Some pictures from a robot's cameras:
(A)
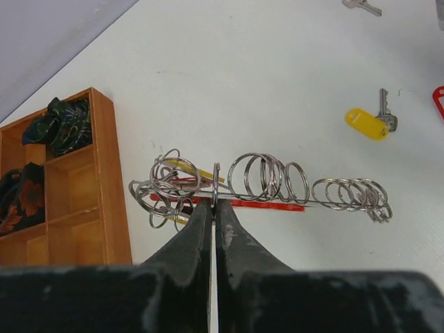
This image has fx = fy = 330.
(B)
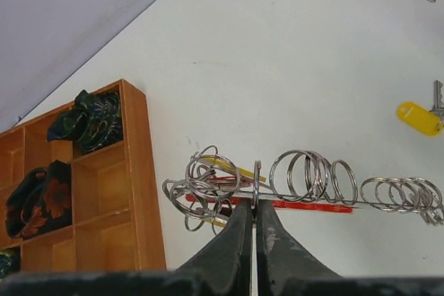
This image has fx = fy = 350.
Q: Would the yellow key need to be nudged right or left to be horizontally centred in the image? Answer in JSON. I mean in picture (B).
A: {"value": "left"}
